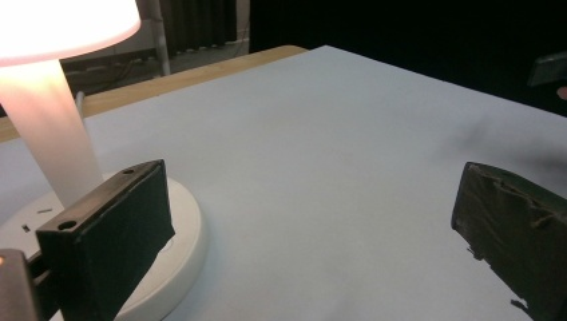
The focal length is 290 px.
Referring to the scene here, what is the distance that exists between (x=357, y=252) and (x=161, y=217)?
0.162 metres

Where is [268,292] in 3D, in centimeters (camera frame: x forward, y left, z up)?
(18.0, 1.0, -8.2)

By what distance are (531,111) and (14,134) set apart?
674 millimetres

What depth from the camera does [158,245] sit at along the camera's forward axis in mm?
83

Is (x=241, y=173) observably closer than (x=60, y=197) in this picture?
No

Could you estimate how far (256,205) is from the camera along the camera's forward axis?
0.238m

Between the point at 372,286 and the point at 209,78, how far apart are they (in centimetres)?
39.5

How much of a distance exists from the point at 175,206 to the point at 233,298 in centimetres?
6.9

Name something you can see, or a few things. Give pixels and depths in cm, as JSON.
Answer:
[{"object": "glowing stem", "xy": [60, 134], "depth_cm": 12.3}]

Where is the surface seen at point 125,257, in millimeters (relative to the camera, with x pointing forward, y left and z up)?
(69, 38, -23)

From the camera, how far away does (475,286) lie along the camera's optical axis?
0.195 meters

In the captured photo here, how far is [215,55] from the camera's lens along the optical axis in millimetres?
2019

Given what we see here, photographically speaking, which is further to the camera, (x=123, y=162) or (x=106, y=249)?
(x=123, y=162)

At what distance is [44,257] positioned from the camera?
5.8cm

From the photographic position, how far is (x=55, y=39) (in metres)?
0.088

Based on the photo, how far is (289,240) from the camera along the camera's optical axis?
214 millimetres

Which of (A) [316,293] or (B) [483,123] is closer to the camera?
(A) [316,293]

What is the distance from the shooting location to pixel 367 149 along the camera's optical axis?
12.59 inches
